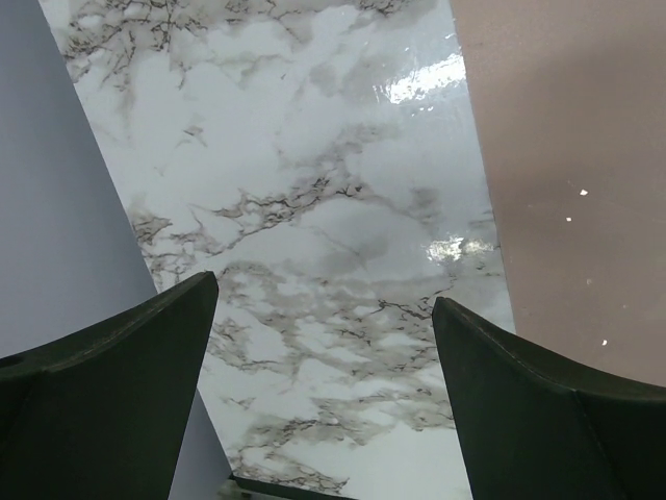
Camera distance of the point at (x=426, y=470)? Roughly is fine.
The point at (x=426, y=470) sits about 0.26 m away.
How far off is the point at (x=539, y=417) from whoever took this picture? Roughly is fine.
That's 0.07 m.
Say the depth of the point at (x=60, y=325). Roughly is fine.
Maybe 0.28 m.
